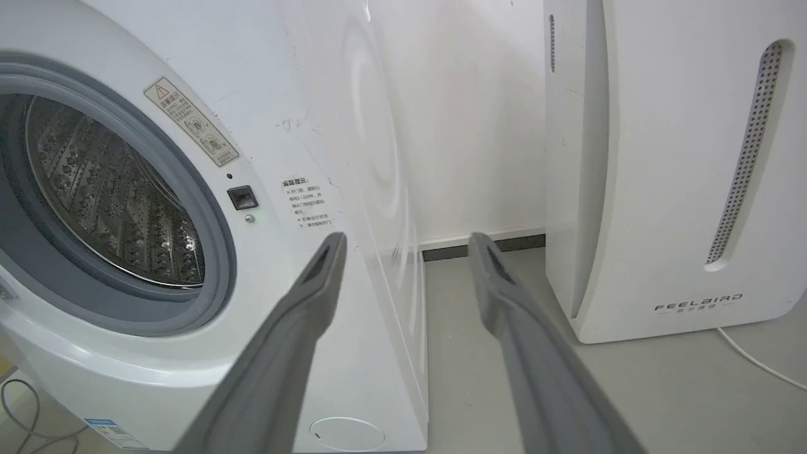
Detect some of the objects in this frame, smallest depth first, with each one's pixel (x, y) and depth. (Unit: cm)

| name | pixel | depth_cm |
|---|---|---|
| white washing machine | [169, 171] | 27.7 |
| white air purifier | [676, 131] | 36.2 |

